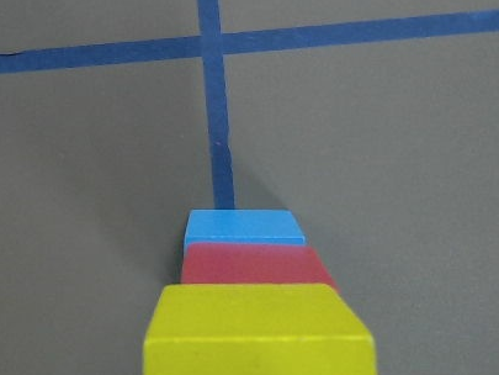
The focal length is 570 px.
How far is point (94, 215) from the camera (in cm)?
27.7
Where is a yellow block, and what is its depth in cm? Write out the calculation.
Pixel: (228, 347)
Edges: (144, 347), (373, 347)
Apparent span = 373 - 144 = 229 px
Actual span ≈ 5.3 cm
Distance from the camera = focal length · actual span / apparent span = 570 · 5.3 / 229 = 13.2 cm
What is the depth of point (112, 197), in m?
0.277
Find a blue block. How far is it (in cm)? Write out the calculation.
Pixel: (208, 226)
Edges: (186, 229), (299, 226)
Apparent span = √((299 - 186)² + (229 - 226)²) = 113 px
Actual span ≈ 4.8 cm
Distance from the camera = focal length · actual span / apparent span = 570 · 4.8 / 113 = 24.2 cm
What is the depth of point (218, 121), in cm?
27.3
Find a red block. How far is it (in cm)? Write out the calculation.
Pixel: (211, 263)
Edges: (184, 262), (324, 267)
Apparent span = √((324 - 184)² + (267 - 262)²) = 140 px
Actual span ≈ 4.9 cm
Distance from the camera = focal length · actual span / apparent span = 570 · 4.9 / 140 = 19.9 cm
